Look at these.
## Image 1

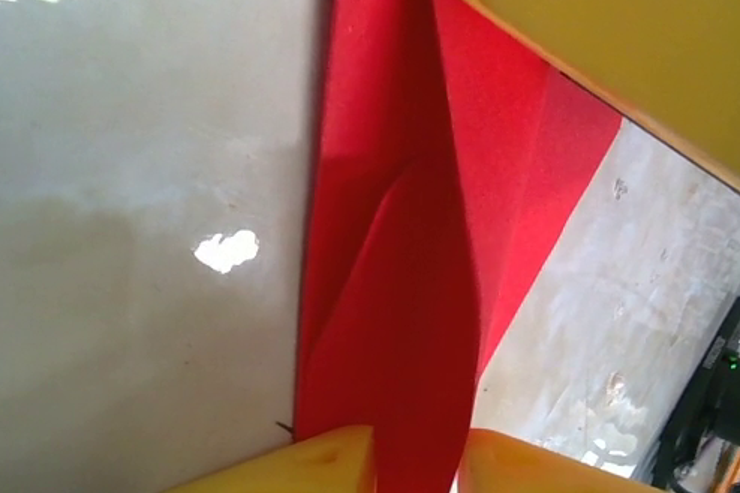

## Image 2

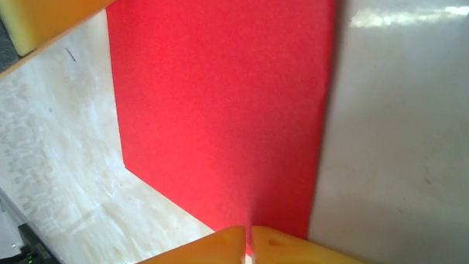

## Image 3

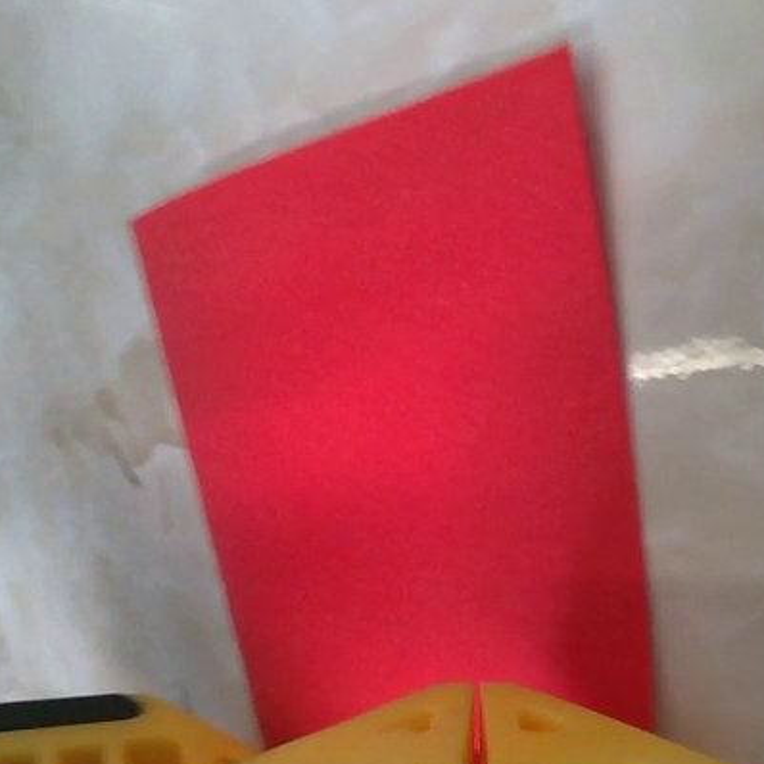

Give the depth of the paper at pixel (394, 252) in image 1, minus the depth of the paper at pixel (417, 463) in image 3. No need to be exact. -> -3 cm
